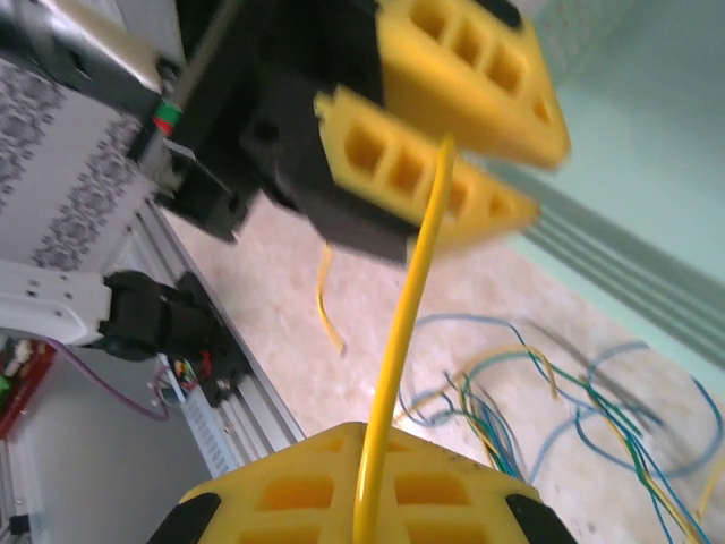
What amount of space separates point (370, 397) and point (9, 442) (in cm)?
77.8

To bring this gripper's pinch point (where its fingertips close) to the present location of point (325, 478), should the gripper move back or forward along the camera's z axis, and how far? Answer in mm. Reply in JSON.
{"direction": "back", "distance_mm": 24}

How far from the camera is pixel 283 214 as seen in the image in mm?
542

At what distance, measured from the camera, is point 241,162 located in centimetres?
12.0

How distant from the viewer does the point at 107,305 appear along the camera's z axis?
0.435 m

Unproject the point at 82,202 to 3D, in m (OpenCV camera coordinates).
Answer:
(-0.439, -0.117, 0.691)

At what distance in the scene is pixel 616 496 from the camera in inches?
11.40

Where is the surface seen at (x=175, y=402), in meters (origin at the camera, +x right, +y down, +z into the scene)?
(-0.242, 0.162, 0.571)

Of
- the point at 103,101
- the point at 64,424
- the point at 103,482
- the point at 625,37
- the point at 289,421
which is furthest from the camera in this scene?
the point at 64,424

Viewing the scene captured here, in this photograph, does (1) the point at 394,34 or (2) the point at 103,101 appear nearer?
(1) the point at 394,34

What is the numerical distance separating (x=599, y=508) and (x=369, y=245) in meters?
0.279

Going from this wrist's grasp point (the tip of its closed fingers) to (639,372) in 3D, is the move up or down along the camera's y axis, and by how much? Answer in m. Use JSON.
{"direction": "down", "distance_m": 0.029}

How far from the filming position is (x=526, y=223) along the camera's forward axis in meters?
0.118

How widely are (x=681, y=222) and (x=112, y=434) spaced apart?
71.0 cm

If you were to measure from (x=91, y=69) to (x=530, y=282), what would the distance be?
31.9cm

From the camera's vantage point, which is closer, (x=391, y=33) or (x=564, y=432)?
(x=391, y=33)

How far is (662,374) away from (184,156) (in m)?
0.318

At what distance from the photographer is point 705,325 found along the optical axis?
285 millimetres

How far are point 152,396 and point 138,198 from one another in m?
0.337

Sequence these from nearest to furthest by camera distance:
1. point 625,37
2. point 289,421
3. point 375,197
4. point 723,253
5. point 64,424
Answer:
1. point 375,197
2. point 723,253
3. point 625,37
4. point 289,421
5. point 64,424

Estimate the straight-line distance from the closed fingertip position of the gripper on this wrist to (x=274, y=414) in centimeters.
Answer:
40.6

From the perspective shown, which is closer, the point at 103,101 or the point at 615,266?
the point at 103,101

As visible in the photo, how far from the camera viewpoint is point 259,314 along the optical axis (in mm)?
522

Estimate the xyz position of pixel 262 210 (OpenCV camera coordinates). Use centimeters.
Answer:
(-12.8, -8.5, 56.7)

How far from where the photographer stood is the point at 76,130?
63.0 centimetres

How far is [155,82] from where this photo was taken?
4.66 inches

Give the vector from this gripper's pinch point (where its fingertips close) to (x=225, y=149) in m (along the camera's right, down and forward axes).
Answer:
(-0.035, -0.067, 0.019)
